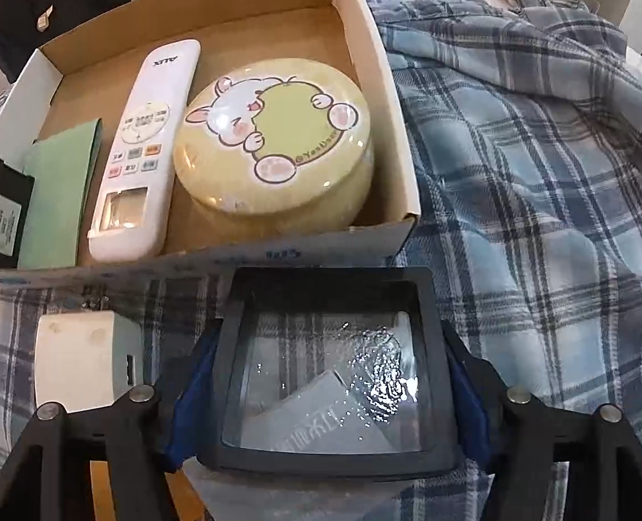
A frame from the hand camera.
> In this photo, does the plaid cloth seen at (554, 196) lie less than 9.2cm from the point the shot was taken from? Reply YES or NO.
NO
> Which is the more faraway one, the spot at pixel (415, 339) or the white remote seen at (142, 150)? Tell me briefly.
The white remote seen at (142, 150).
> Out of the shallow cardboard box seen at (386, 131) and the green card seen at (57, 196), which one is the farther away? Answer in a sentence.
The more distant is the green card.
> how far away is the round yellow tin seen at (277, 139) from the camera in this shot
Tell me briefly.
Estimated at 10.2cm.
